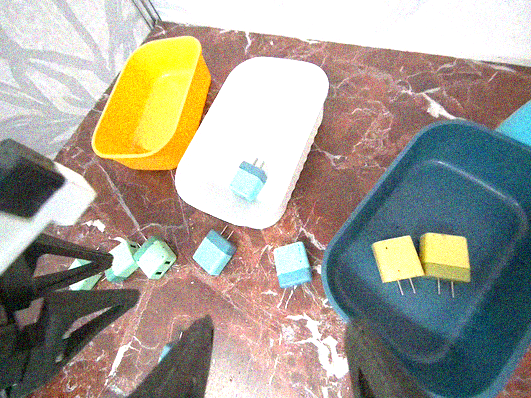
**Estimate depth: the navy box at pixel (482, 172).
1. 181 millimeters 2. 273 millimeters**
2

